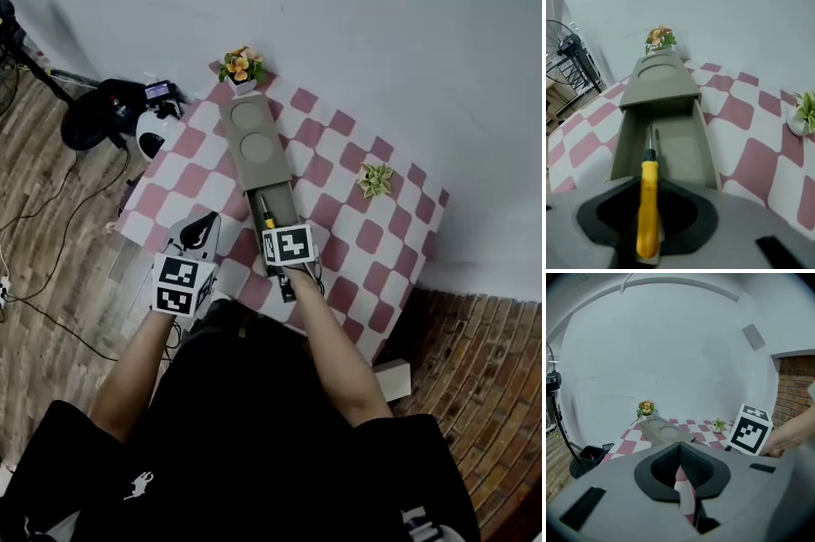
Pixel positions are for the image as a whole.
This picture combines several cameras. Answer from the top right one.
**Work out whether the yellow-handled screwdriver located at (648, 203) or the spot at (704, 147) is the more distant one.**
Probably the spot at (704, 147).

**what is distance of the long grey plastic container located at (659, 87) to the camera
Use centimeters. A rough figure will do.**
Somewhere near 14 centimeters.

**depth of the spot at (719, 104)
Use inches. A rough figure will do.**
About 8 inches.

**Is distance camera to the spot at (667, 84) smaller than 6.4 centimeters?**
no

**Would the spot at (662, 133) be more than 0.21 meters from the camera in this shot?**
no

